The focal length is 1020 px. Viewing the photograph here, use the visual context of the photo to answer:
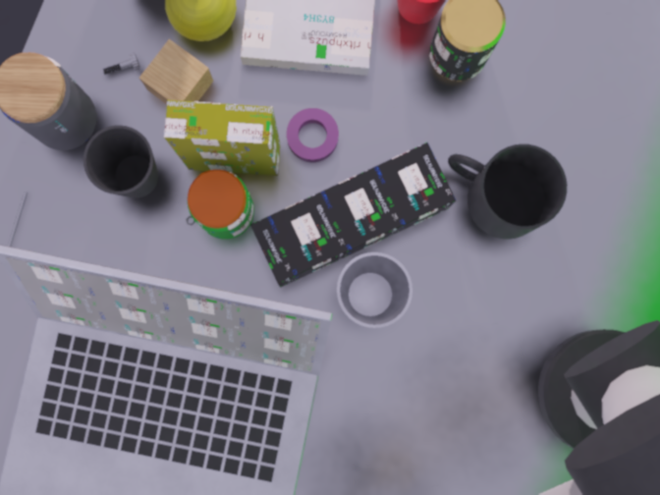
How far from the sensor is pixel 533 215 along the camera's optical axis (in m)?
1.136

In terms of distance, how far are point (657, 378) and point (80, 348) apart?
0.604 m

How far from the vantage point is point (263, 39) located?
3.694 feet

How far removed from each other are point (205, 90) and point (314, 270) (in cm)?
24.0

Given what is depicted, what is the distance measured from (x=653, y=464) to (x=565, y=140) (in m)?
0.608

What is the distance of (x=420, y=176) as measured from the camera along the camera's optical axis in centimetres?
107.6

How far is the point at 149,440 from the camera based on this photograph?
1101 millimetres

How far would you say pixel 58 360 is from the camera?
3.635 ft

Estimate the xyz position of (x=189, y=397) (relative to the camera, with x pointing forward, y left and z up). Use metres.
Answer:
(1.105, 0.154, -0.163)

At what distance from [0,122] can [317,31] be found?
373 mm

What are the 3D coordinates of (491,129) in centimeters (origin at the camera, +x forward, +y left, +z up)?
(114.9, -18.2, 13.3)

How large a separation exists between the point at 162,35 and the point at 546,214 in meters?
0.475

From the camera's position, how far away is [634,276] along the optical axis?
113.5 centimetres

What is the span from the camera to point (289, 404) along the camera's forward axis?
3.630 feet

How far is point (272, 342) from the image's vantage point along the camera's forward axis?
1.026m

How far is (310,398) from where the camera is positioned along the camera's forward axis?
1.107 m

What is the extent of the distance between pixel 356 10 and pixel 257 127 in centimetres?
24.3

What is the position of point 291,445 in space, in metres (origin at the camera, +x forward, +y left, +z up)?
(1.102, 0.042, -0.215)
